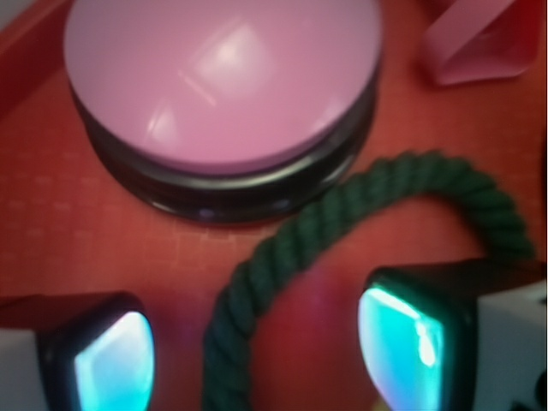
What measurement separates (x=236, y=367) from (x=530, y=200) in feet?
0.363

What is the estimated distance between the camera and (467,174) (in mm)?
79

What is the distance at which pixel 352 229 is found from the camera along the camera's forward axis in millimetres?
86

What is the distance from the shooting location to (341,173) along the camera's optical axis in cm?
8.0

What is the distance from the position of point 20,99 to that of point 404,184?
0.425ft

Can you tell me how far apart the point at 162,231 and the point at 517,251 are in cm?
10.6

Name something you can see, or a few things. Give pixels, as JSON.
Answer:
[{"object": "pink dome button", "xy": [222, 78]}, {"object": "rope", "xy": [343, 222]}]

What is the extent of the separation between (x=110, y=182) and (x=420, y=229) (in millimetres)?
98

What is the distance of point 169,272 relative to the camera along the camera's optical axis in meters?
0.083

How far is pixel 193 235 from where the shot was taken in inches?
3.34

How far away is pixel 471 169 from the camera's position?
3.12 inches

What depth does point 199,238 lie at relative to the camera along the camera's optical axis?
8.5cm

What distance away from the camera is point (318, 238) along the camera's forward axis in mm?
79

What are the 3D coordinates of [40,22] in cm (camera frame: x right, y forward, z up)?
(-7.1, 8.1, 6.1)

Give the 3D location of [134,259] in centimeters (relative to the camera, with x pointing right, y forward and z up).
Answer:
(-3.8, 8.4, -1.5)
